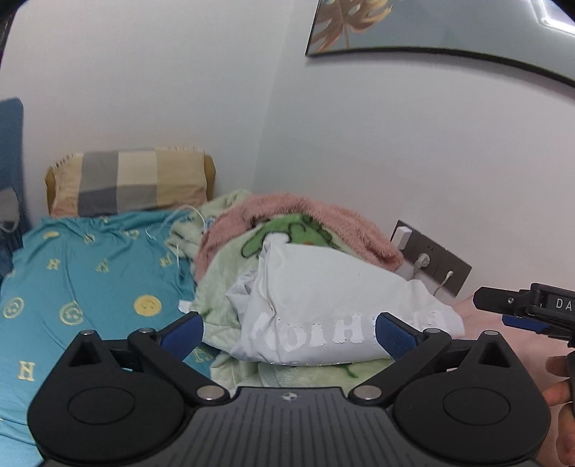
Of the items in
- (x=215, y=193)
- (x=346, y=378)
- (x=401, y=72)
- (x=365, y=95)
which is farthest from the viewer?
(x=215, y=193)

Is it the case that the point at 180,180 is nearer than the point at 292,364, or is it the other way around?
the point at 292,364

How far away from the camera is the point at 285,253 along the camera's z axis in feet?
1.44

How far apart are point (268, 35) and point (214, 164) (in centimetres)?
78.7

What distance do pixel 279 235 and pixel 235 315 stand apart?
0.607 ft

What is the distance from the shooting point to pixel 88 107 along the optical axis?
33.24 inches

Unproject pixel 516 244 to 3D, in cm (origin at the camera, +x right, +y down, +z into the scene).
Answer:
(51.4, -1.6, 44.8)

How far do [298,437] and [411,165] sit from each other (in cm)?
77.2

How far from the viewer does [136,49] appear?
0.82 m

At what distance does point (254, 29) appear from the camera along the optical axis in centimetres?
103.3

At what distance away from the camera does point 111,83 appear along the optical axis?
0.85 meters

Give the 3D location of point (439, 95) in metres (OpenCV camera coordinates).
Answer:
(0.409, -0.428, 0.561)

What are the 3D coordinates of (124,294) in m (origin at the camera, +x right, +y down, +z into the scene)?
(-0.405, 0.105, 0.559)

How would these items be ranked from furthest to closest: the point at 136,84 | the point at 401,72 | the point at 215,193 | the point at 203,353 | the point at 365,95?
the point at 215,193
the point at 136,84
the point at 365,95
the point at 401,72
the point at 203,353

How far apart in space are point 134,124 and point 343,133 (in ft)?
3.11

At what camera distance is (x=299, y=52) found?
103.5 centimetres

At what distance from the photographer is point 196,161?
1132 millimetres

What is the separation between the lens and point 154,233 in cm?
82.9

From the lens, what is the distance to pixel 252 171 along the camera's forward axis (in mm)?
1452

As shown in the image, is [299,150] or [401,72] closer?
[401,72]

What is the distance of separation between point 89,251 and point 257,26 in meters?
1.31

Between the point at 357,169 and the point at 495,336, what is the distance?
33.43 inches

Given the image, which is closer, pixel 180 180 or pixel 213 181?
pixel 180 180
